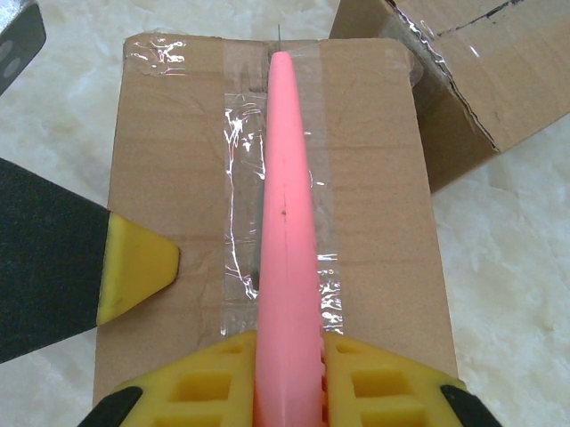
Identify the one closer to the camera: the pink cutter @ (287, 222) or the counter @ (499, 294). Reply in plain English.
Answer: Comparing the pink cutter @ (287, 222) and the counter @ (499, 294), the smaller distance from the camera belongs to the pink cutter.
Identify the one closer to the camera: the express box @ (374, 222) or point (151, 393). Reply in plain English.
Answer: Comparing the express box @ (374, 222) and point (151, 393), the smaller distance from the camera belongs to point (151, 393).
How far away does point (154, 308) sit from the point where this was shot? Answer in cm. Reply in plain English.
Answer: The camera sees point (154, 308) at a depth of 13.1 centimetres.
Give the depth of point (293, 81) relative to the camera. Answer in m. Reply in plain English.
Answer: From the lens, point (293, 81) is about 0.117 metres away.
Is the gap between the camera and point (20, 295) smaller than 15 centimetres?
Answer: Yes.
